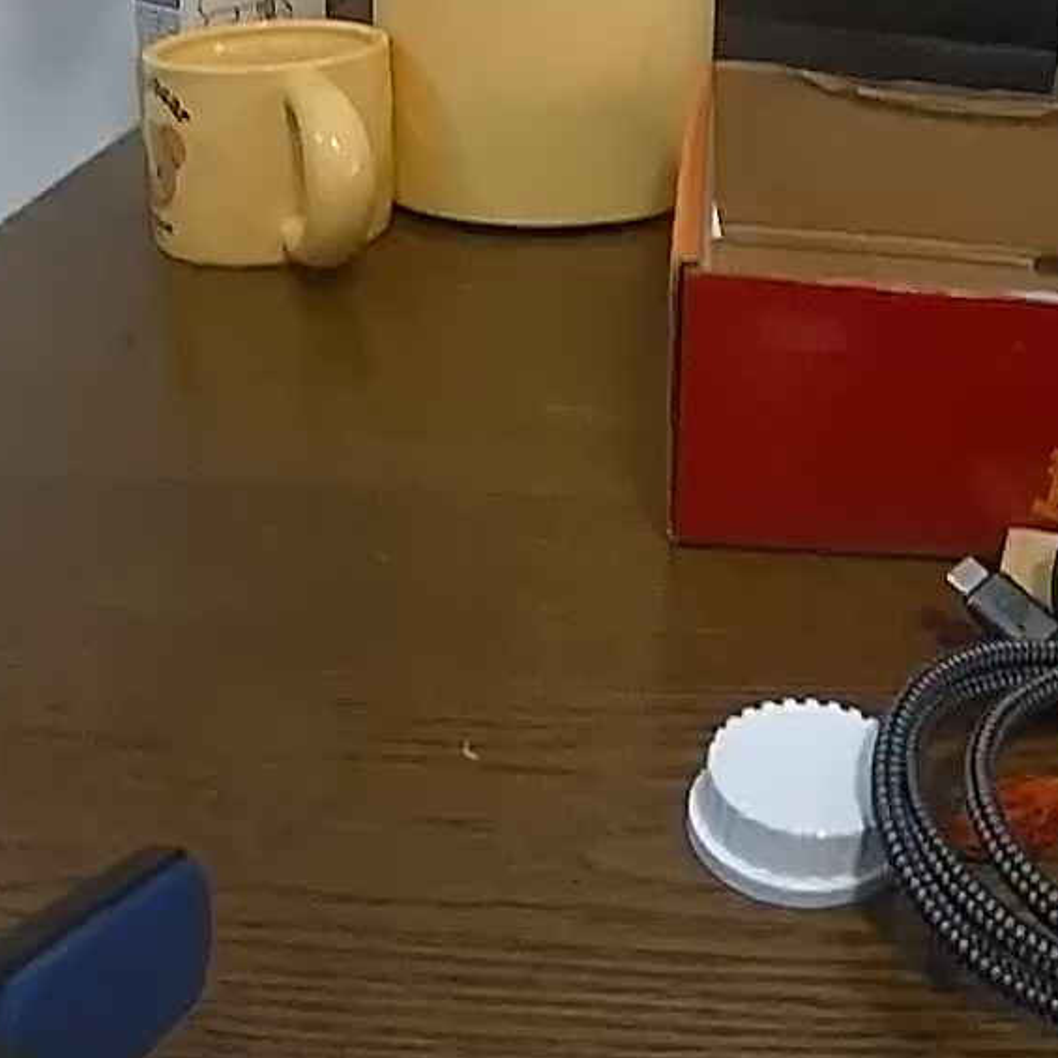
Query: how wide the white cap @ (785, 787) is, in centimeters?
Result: Roughly 3.2 centimeters.
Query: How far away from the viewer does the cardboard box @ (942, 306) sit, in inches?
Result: Roughly 11.8 inches.
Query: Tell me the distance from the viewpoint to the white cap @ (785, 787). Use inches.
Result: Roughly 9.5 inches.
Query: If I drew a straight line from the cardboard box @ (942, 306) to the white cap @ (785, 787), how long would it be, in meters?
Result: Roughly 0.117 meters.
